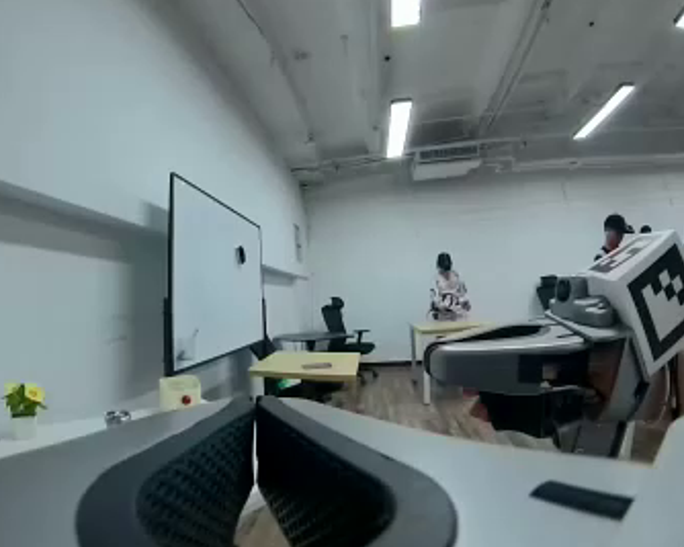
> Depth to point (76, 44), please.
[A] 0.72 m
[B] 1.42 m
A
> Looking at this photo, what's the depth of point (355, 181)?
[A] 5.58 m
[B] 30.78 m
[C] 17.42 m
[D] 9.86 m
A
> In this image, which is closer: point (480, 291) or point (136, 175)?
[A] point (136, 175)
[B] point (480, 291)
A
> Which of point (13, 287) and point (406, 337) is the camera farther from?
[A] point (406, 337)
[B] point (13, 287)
A
